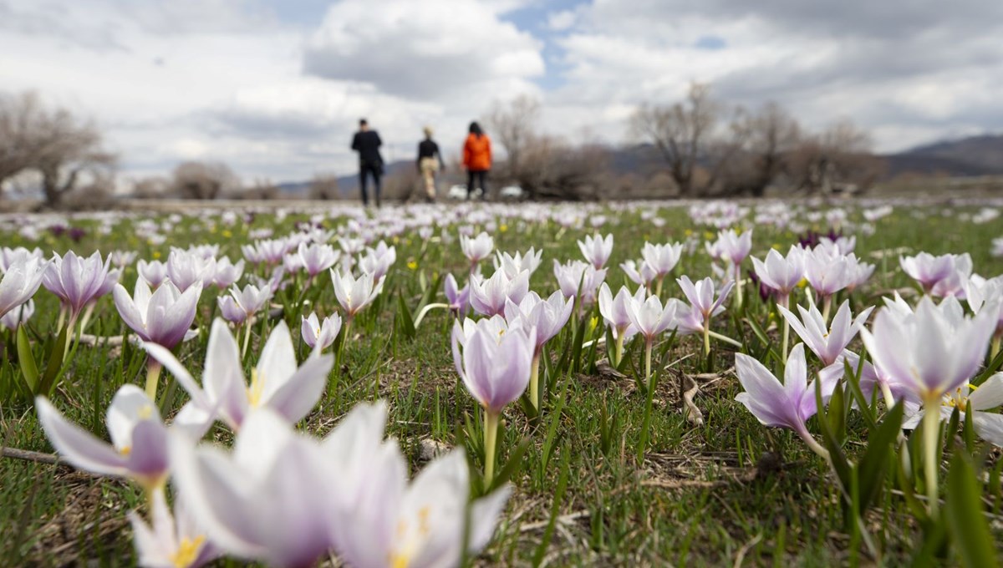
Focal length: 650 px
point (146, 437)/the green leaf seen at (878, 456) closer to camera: Point (146, 437)
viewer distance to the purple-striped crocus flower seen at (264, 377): 0.220 m
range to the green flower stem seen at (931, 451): 0.230 m
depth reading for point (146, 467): 0.191 m
